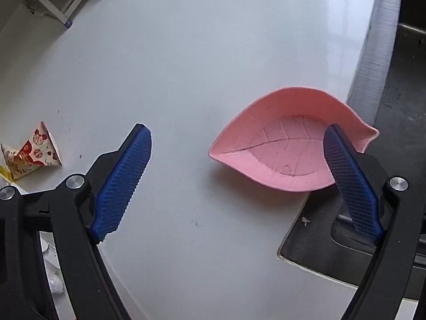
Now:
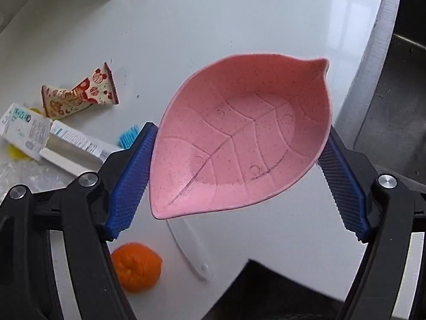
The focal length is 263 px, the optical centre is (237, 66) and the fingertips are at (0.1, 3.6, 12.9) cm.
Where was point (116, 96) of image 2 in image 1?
[58, 157]
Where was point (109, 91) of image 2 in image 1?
[52, 151]
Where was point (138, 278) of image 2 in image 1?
out of view
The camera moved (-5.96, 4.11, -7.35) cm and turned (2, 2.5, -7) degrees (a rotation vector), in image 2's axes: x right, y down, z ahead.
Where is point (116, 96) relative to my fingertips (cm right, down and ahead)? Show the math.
Match in image 1: (58, 157)
Lens distortion: too large to triangulate
Estimated depth ~ 26.3 cm
Right of the camera ~ -13.2 cm
Down from the camera ~ 3.3 cm
From the fingertips = (right, down, depth) - fingertips = (-13.2, 3.3, 26.3) - (0.1, 3.6, 12.9) = (-13.3, -0.3, 13.4) cm
Between the fingers? no
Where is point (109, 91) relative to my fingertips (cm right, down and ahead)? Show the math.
Match in image 1: (52, 151)
Lens distortion: too large to triangulate
Estimated depth ~ 26.8 cm
Right of the camera ~ -14.3 cm
Down from the camera ~ 2.8 cm
From the fingertips = (right, down, depth) - fingertips = (-14.3, 2.8, 26.8) - (0.1, 3.6, 12.9) = (-14.4, -0.8, 13.9) cm
Between the fingers? no
